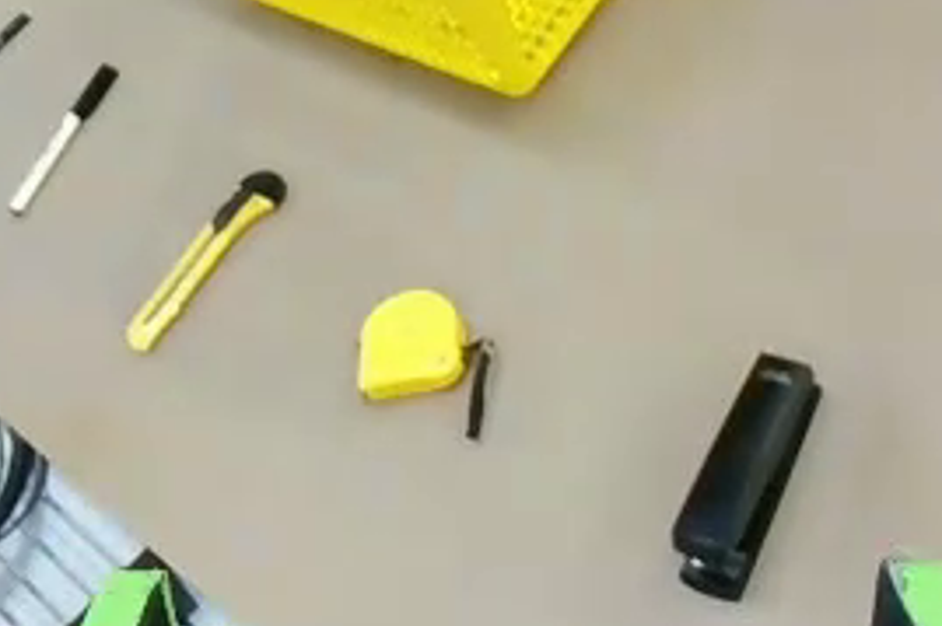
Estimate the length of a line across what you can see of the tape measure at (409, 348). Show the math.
True span: about 7.5 cm
Opposite edges: (360, 330), (485, 376)
Span in the image = sqrt((485 - 360)^2 + (376 - 330)^2) = 133 px
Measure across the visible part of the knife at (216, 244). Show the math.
True span: about 14.4 cm
Opposite edges: (130, 339), (278, 176)
Span in the image = sqrt((278 - 130)^2 + (339 - 176)^2) = 220 px
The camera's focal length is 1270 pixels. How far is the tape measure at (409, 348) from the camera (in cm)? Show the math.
Distance = focal length * true span / span in the image = 1270 * 7.5 / 133 = 71.6 cm
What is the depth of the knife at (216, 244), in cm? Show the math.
Distance = focal length * true span / span in the image = 1270 * 14.4 / 220 = 83.1 cm
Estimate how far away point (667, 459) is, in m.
0.644
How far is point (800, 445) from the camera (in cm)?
62.4
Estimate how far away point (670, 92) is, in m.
0.772
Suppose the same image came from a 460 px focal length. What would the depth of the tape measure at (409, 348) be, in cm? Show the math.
Distance = focal length * true span / span in the image = 460 * 7.5 / 133 = 25.9 cm
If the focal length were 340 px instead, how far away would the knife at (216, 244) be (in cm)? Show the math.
Distance = focal length * true span / span in the image = 340 * 14.4 / 220 = 22.3 cm
